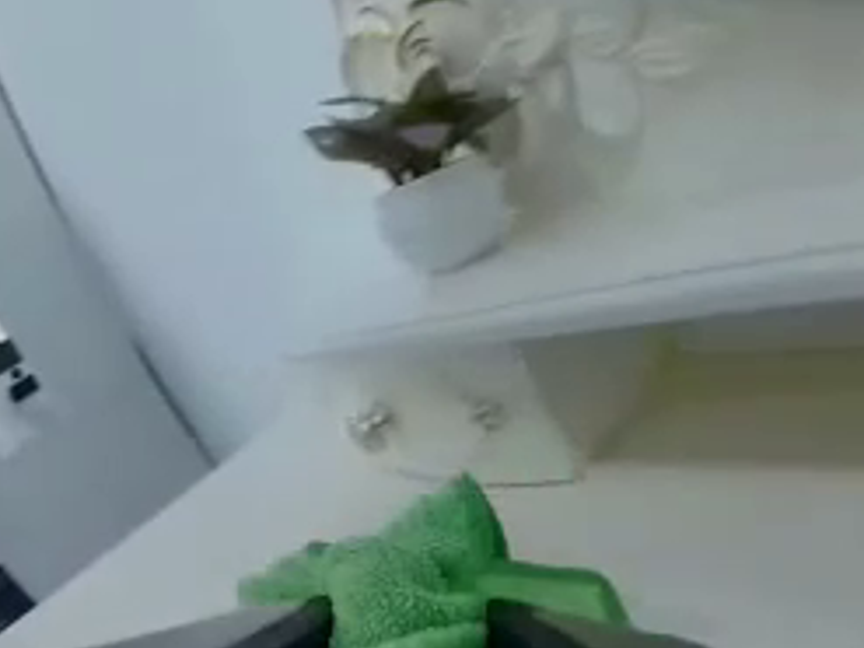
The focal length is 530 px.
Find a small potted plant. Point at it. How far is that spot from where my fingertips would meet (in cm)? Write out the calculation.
Where the fingertips would meet: at (388, 586), depth ≈ 10.7 cm
Small potted plant: at (445, 215), depth ≈ 22.7 cm
Forward = object depth - fingertip depth = 22.7 - 10.7 = 12.0 cm
Right of the fingertips ≈ 1.8 cm
Down from the fingertips ≈ -10.7 cm
Distance = √(forward² + right² + down²) = √(12.0² + 1.8² + (-10.7)²) = 16.2 cm
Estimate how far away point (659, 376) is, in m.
0.255
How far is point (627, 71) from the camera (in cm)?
21.5
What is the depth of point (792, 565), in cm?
13.4
